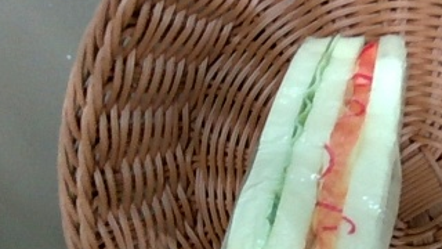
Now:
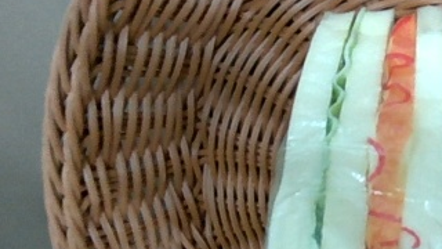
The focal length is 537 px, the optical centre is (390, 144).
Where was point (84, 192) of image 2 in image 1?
[95, 193]
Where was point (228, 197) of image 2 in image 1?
[218, 197]
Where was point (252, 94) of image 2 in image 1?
[240, 107]
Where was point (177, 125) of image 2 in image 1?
[174, 134]
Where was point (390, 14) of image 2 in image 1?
[360, 40]
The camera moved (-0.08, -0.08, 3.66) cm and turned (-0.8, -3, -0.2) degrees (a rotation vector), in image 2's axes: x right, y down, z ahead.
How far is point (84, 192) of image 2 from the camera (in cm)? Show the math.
In image 1: (95, 193)
Lens distortion: small
Corrected for the turn = (95, 193) rotated by (0.8, 3, 0.2) degrees = (131, 183)
Parallax in x = 131 - 84 = 47 px
Pixels from centre = 131 - 390 = -259 px
Depth = (focal length * move right - pixels from centre * move ahead) / parallax = (537 * (-0.08) - (-259) * 3.66) / 47 = (-42.96 - (-947.94)) / 47 = 904.98 / 47 = 19.3 cm
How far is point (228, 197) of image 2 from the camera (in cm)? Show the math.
In image 1: (218, 197)
Lens distortion: small
Corrected for the turn = (218, 197) rotated by (0.8, 3, 0.2) degrees = (249, 188)
Parallax in x = 249 - 228 = 21 px
Pixels from centre = 249 - 390 = -141 px
Depth = (focal length * move right - pixels from centre * move ahead) / parallax = (537 * (-0.08) - (-141) * 3.66) / 21 = (-42.96 - (-516.06)) / 21 = 473.1 / 21 = 22.5 cm
